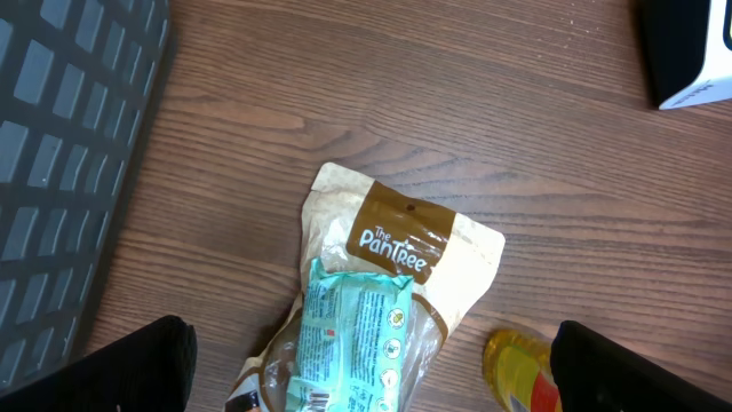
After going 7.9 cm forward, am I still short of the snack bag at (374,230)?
Yes

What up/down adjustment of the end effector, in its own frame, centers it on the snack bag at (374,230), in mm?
62 mm down

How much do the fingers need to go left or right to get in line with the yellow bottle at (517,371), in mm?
103 mm to the right

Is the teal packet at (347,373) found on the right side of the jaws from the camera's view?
No

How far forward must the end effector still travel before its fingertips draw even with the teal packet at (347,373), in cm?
10.1 cm

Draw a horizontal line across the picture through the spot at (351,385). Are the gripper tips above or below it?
Above

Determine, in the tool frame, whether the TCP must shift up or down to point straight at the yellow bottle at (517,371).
Down

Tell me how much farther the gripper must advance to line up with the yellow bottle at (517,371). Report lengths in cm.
10.7 cm

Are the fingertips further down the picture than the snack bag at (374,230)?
Yes

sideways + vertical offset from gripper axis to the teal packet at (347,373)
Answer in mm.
13 mm to the left / 134 mm down

